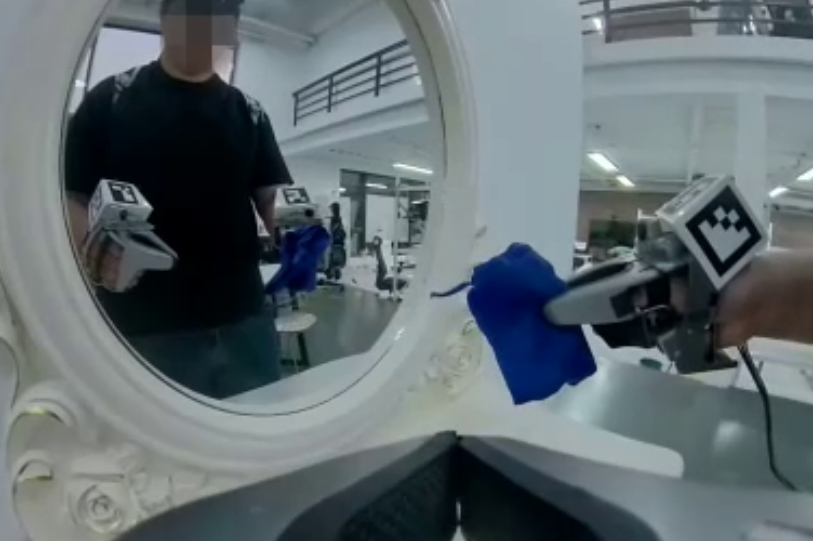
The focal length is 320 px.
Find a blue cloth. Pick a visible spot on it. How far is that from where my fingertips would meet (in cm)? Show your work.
Where the fingertips would meet: pixel (470, 425), depth ≈ 11.0 cm
Blue cloth: pixel (539, 355), depth ≈ 28.8 cm
Forward = object depth - fingertip depth = 28.8 - 11.0 = 17.8 cm
Right of the fingertips ≈ 7.5 cm
Down from the fingertips ≈ 2.0 cm
Distance = √(forward² + right² + down²) = √(17.8² + 7.5² + 2.0²) = 19.4 cm
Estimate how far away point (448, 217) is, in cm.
51.9
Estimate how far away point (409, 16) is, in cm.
39.4
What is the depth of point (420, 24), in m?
0.401
